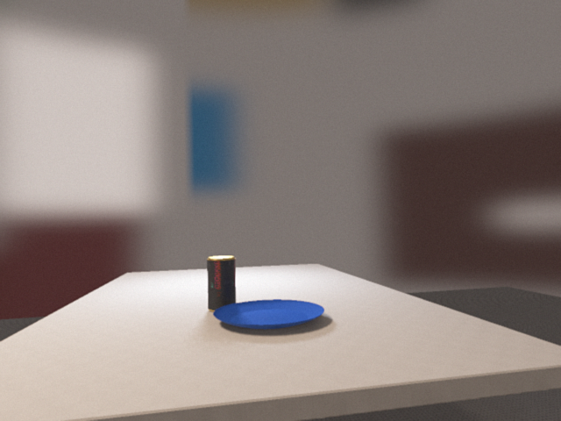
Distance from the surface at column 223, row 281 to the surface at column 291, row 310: 6.5 inches
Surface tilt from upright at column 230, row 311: 68°
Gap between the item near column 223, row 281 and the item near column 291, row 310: 0.6 inches
